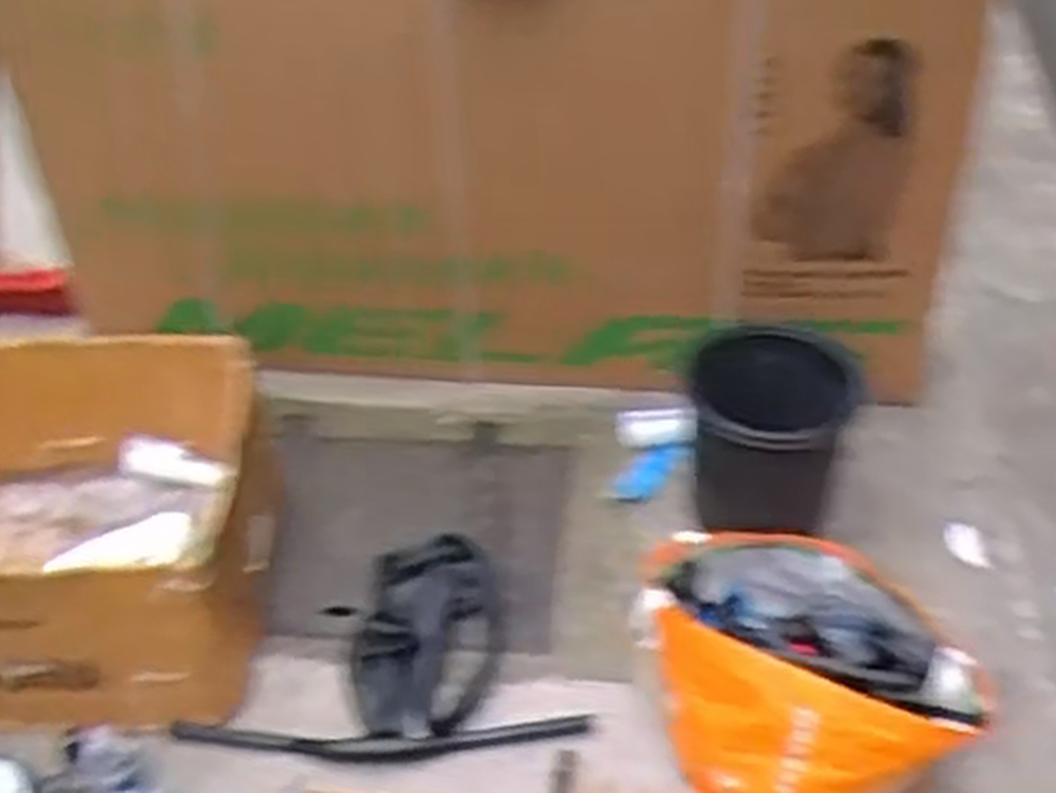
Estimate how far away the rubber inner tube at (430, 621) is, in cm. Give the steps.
Edge pixels: (427, 539), (427, 737)
Physical span ~ 27.1 cm
Span in pixels = 737 - 539 = 198 px
Focal length ~ 1300 px
Distance from the camera = focal length * physical span / span in pixels = 1300 * 27.1 / 198 = 177.9 cm
